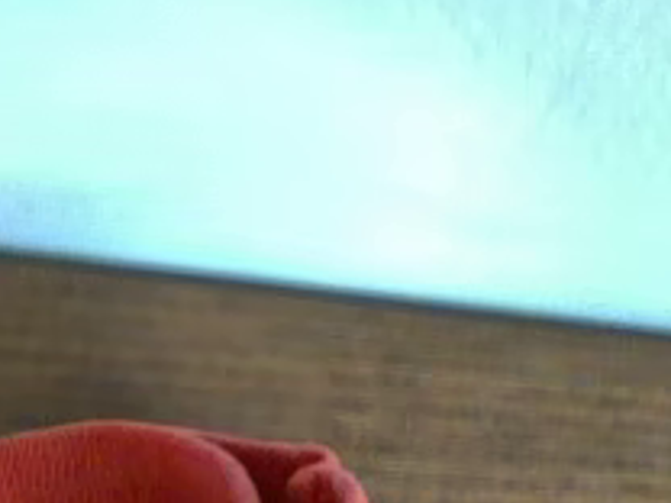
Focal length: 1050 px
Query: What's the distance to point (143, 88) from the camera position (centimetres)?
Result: About 9.3 cm.
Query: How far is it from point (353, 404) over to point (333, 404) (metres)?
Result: About 0.002 m.
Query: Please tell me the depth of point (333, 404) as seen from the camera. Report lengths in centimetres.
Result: About 11.7 cm.
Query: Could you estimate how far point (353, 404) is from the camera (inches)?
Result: About 4.7 in.
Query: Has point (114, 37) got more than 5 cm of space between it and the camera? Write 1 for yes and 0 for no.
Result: 1
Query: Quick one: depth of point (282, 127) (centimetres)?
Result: About 9.9 cm.
